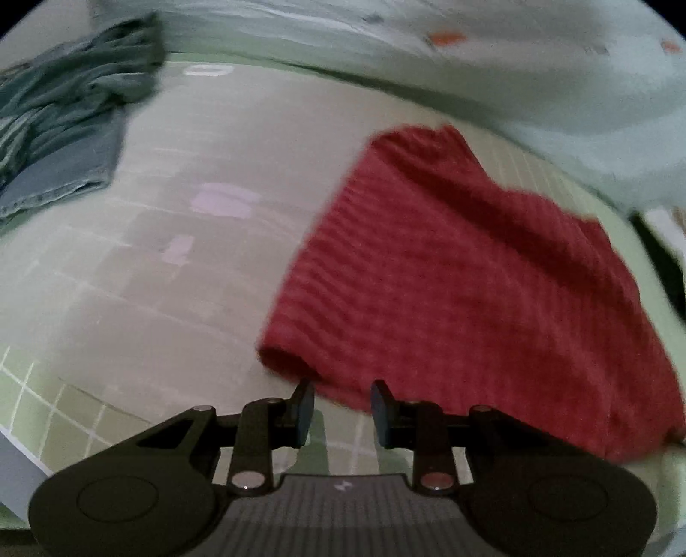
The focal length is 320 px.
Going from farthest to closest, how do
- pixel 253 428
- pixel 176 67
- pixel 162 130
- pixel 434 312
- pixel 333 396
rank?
pixel 176 67
pixel 162 130
pixel 434 312
pixel 333 396
pixel 253 428

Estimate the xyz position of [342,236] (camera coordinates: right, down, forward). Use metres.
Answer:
(-0.002, -0.058, 0.240)

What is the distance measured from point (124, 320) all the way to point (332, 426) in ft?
0.508

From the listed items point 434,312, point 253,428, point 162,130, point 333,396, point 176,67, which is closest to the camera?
point 253,428

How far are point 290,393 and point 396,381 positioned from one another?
0.065m

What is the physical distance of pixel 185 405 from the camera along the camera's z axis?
163 millimetres

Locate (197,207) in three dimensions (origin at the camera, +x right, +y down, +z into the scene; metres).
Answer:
(-0.128, -0.091, 0.244)

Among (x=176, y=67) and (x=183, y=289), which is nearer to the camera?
(x=183, y=289)

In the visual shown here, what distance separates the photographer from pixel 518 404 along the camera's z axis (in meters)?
0.198

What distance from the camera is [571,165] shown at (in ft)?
1.652

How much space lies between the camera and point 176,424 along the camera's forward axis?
0.266 ft

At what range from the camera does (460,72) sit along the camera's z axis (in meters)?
0.410

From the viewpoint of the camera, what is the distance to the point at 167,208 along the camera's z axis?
23.7 cm

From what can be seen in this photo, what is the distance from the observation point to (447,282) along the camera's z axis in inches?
9.24

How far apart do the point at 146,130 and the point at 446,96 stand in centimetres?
49.7

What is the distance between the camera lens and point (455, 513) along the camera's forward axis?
0.161 feet

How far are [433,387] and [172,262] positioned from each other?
205 millimetres

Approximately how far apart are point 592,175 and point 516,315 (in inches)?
23.18

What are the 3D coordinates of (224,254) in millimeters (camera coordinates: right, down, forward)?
(-90, -43, 224)

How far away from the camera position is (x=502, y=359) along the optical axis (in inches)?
8.31

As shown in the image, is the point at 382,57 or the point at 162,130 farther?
the point at 382,57

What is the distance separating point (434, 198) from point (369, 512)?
0.283m

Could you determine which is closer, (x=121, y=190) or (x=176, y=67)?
(x=121, y=190)
